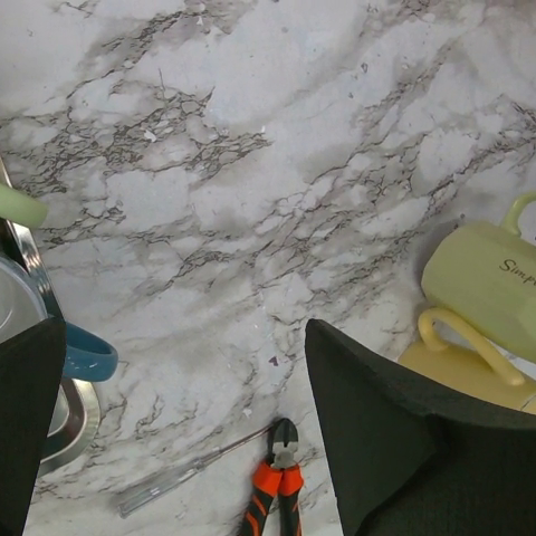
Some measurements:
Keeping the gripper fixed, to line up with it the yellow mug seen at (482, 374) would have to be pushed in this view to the left.
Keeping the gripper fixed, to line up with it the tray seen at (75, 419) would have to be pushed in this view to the right.
